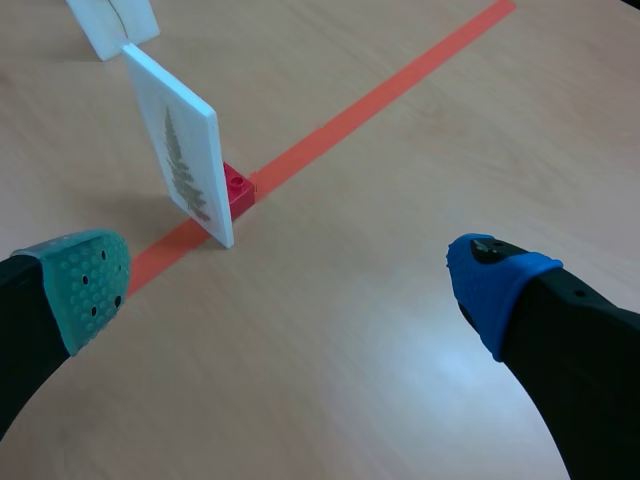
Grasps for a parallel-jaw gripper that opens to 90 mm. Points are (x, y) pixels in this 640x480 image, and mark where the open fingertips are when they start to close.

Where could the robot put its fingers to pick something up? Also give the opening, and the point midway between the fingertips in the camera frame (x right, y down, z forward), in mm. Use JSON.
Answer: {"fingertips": [[118, 139], [242, 120]], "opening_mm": 59, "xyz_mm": [-71, -53, 192]}

